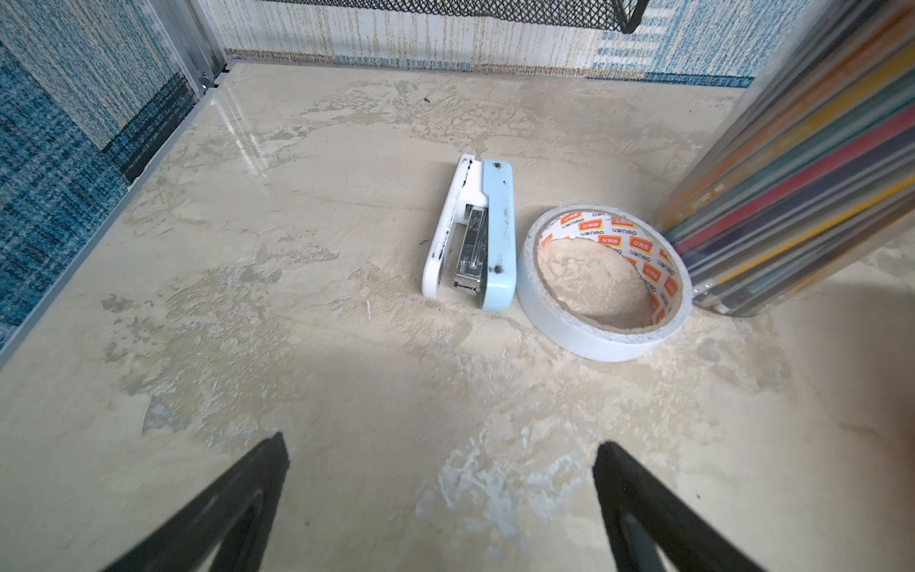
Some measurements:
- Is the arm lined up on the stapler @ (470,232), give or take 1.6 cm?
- No
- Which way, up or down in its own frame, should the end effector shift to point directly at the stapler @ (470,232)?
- Move up.
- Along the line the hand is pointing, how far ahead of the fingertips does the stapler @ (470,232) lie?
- Still 0.116 m.
